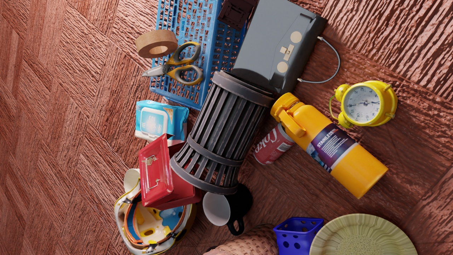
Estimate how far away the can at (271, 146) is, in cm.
70.4
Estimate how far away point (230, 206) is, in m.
0.732
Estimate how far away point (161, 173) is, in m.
0.758
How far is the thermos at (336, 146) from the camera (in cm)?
61.0
